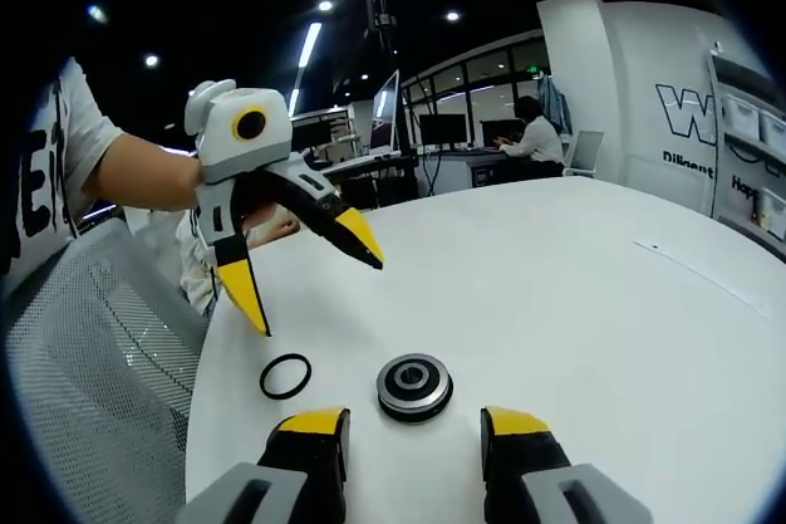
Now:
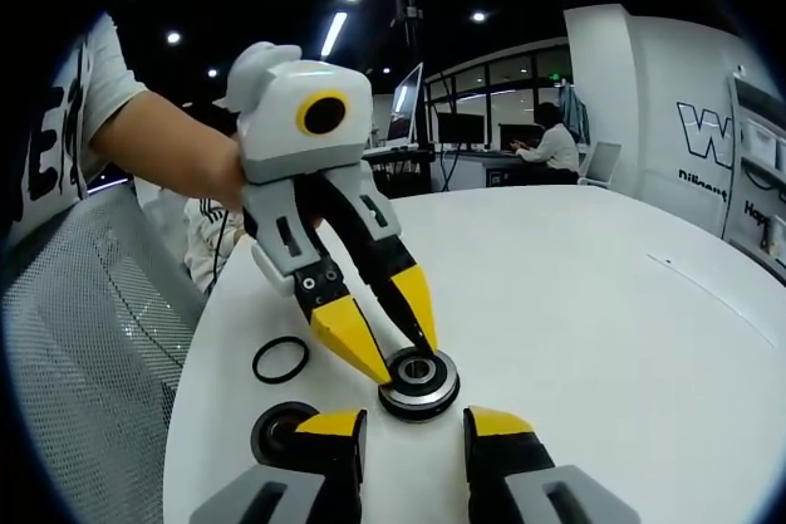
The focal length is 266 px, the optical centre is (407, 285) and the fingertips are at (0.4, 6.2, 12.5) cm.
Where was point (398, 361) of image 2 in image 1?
[394, 368]
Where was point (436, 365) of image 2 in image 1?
[429, 370]
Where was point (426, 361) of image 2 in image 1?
[419, 367]
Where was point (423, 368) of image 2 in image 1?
[417, 374]
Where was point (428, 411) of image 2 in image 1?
[424, 413]
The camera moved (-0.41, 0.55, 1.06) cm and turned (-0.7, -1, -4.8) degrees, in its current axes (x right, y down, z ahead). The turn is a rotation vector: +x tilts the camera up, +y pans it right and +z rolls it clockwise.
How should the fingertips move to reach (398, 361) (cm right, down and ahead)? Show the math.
In image 1: (394, 368)
Lens distortion: small
Without the rotation = (394, 368) rotated by (0.7, 1, 4.8) degrees = (392, 363)
Parallax in x = 392 - 398 = -6 px, too small to triangulate
Depth by eye ≈ 13.6 cm
Right of the camera = (x - centre x) × depth / focal length = (398 - 407) × 13.6 / 266 = -0.5 cm
Down from the camera = (y - centre y) × depth / focal length = (361 - 285) × 13.6 / 266 = 3.9 cm
From the fingertips = (right, down, depth) - fingertips = (-0.5, 3.9, 13.6) - (0.4, 6.2, 12.5) = (-0.9, -2.3, 1.1) cm
If I closed now, would that point be between the fingertips? no
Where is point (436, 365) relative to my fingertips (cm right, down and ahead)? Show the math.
In image 1: (429, 370)
Lens distortion: small
Without the rotation = (429, 370) rotated by (0.7, 1, 4.8) degrees = (427, 368)
Parallax in x = 427 - 436 = -9 px, too small to triangulate
Depth by eye ≈ 13.2 cm
Right of the camera = (x - centre x) × depth / focal length = (436 - 407) × 13.2 / 266 = 1.4 cm
Down from the camera = (y - centre y) × depth / focal length = (365 - 285) × 13.2 / 266 = 4.0 cm
From the fingertips = (right, down, depth) - fingertips = (1.4, 4.0, 13.2) - (0.4, 6.2, 12.5) = (1.0, -2.2, 0.7) cm
If I closed now, would that point be between the fingertips? no
